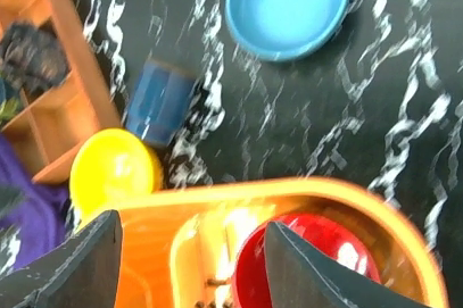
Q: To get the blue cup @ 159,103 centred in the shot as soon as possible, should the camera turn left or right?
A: Left.
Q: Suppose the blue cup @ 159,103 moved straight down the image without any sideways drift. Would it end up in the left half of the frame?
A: Yes.
